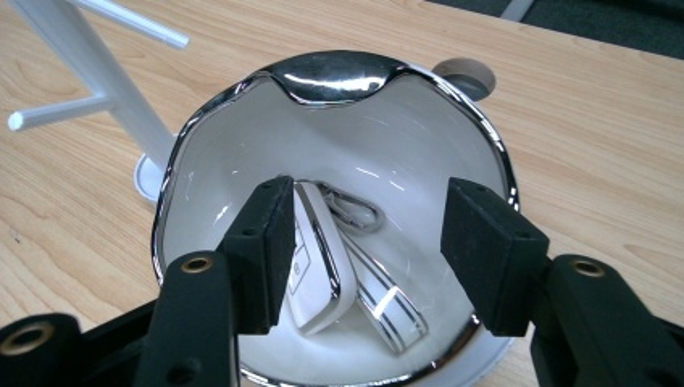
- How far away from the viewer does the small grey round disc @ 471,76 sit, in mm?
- around 277 millimeters
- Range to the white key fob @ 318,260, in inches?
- around 6 inches
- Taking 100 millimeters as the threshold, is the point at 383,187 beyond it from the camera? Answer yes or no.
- yes
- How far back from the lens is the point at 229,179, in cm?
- around 17 centimeters
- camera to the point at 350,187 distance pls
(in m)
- around 0.19 meters
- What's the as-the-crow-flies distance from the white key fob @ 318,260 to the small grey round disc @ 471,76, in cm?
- around 21 centimeters
